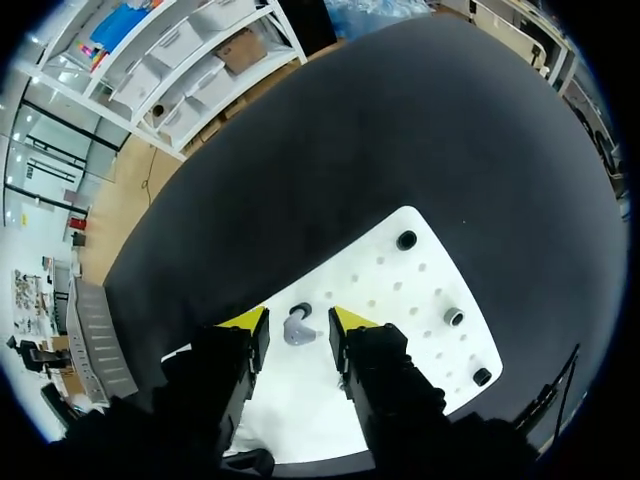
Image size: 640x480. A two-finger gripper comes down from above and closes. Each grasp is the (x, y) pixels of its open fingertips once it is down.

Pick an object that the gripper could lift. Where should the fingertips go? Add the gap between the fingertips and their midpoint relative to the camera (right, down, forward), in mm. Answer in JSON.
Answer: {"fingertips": [[273, 341], [341, 301]], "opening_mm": 56, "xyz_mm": [-1, 58, 127]}

